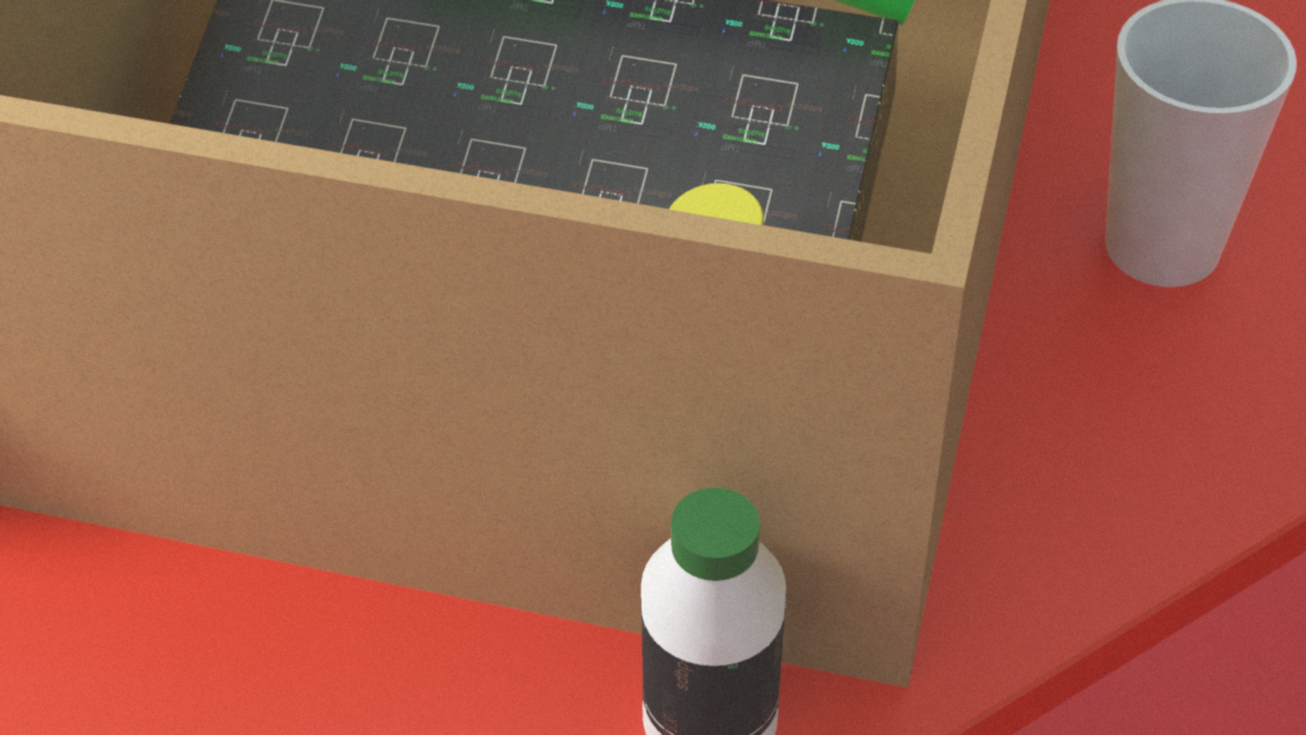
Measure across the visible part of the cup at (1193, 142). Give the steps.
Real size ~ 6.2 cm
Opposite edges: (1112, 138), (1264, 147)
Size in pixels = sqrt((1264 - 1112)**2 + (147 - 138)**2) = 152 px
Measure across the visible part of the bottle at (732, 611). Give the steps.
Real size ~ 4.9 cm
Opposite edges: (642, 611), (784, 611)
Size in pixels = 784 - 642 = 142 px
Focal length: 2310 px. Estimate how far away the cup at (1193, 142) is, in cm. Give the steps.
Depth = focal length * real size / size in pixels = 2310 * 6.2 / 152 = 94.2 cm
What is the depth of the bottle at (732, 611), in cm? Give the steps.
Depth = focal length * real size / size in pixels = 2310 * 4.9 / 142 = 79.7 cm
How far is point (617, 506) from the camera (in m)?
0.84
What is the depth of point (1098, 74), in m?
1.11
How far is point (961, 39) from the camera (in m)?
1.12
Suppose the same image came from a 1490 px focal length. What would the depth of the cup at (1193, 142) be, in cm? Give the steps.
Depth = focal length * real size / size in pixels = 1490 * 6.2 / 152 = 60.8 cm
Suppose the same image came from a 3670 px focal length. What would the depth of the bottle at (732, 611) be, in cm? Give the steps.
Depth = focal length * real size / size in pixels = 3670 * 4.9 / 142 = 126.6 cm
